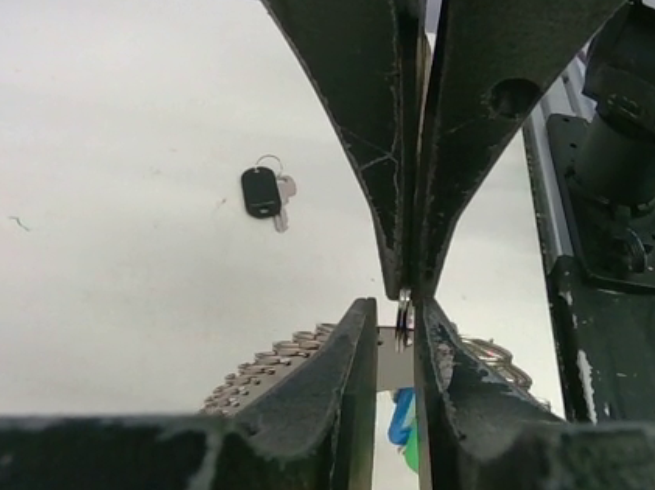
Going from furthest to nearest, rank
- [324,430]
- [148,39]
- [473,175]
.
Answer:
1. [148,39]
2. [473,175]
3. [324,430]

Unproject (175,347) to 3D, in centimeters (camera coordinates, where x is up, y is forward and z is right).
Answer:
(-5.0, 30.9, -7.3)

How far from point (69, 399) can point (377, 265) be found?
171 mm

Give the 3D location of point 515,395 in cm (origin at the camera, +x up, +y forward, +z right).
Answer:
(-2.0, 8.0, 2.5)

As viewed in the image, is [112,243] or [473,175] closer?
[473,175]

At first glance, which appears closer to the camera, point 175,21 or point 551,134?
point 551,134

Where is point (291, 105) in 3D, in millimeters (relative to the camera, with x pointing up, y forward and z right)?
(110, 479, -27)

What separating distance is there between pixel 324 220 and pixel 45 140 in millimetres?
191

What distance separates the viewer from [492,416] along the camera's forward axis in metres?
0.07

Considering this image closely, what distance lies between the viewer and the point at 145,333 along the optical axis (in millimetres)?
313

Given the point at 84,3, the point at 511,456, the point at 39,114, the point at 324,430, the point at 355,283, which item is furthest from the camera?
the point at 84,3

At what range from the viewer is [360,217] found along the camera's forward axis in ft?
1.28

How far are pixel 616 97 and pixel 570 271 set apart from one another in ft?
0.37

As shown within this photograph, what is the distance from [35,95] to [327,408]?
1.459 ft

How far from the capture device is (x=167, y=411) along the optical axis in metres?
0.28

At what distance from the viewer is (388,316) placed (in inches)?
13.04

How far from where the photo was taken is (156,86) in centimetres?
47.8

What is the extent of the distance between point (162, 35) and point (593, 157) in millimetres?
375

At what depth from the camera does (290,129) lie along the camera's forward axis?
45.5 cm

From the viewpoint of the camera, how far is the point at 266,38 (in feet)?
1.83

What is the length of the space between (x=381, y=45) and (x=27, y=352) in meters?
0.27

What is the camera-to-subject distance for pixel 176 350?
1.007ft

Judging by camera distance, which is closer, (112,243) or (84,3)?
(112,243)
